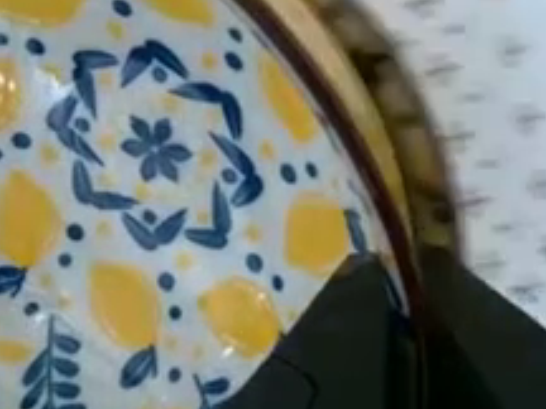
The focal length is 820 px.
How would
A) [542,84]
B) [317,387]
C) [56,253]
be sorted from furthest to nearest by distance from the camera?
1. [542,84]
2. [56,253]
3. [317,387]

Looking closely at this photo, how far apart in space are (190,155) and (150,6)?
0.087 feet

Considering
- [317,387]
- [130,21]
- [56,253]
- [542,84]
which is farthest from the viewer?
[542,84]

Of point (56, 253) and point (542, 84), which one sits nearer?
point (56, 253)

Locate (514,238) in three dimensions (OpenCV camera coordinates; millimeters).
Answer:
(58, 8, 195)

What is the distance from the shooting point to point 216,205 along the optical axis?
0.140 m

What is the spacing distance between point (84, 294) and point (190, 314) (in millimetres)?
22

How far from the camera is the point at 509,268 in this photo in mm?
197

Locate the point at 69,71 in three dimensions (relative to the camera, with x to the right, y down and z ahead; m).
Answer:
(-0.035, -0.023, 0.140)

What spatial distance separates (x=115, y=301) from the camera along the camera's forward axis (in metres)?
0.153

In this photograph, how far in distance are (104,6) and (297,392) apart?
0.082 m

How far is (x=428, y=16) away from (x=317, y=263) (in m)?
0.079

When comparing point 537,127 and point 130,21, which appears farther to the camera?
point 537,127

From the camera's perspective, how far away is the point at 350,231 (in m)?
0.127

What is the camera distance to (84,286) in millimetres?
155

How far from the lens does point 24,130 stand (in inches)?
5.83

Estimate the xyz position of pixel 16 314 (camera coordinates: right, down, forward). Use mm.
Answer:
(-48, 20, 157)

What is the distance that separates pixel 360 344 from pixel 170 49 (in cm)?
6.9

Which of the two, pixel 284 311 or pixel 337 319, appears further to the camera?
pixel 284 311

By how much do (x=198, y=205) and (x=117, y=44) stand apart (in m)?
0.031

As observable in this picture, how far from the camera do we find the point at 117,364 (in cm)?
15.3

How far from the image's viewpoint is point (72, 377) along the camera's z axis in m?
0.154

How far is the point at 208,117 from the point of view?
0.134 m
